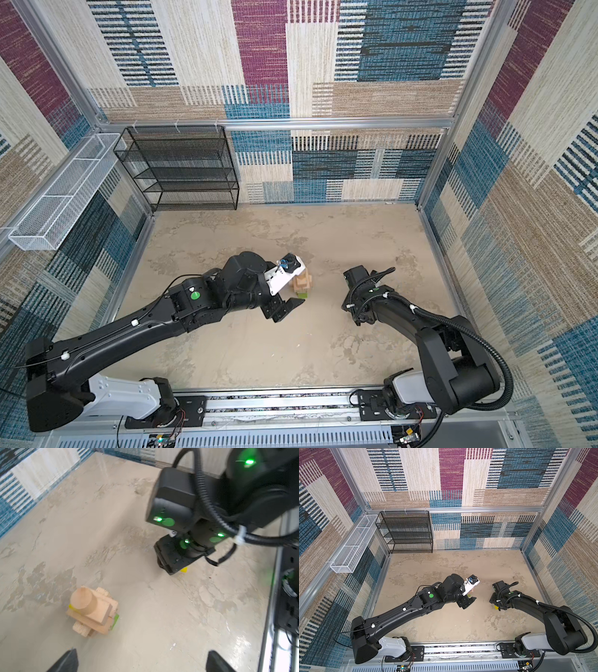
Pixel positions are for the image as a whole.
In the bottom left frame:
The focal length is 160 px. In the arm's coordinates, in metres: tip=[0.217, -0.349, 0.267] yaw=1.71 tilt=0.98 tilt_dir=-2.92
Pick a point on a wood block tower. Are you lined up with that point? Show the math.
Wood block tower: pixel (93, 611)
Where the gripper would land, going straight down: (156, 646)
Error right in the picture ≈ -0.086 m
Error up in the picture ≈ 0.043 m
Picture right, in the arm's axes = (cos(yaw), sin(yaw)) = (cos(1.71), sin(1.71)) = (-0.139, 0.990)
Picture up, in the arm's axes = (-sin(yaw), cos(yaw)) = (-0.990, -0.139)
Move = error right * picture right + error up * picture up = -0.086 * (-0.139, 0.990) + 0.043 * (-0.990, -0.139) = (-0.031, -0.091) m
Goal = tip + move = (0.217, -0.349) + (-0.031, -0.091) = (0.186, -0.440) m
Length of the move = sqrt((-0.031)^2 + (-0.091)^2) = 0.096 m
Lined up (within 0.02 m)? 0.096 >= 0.02, so no
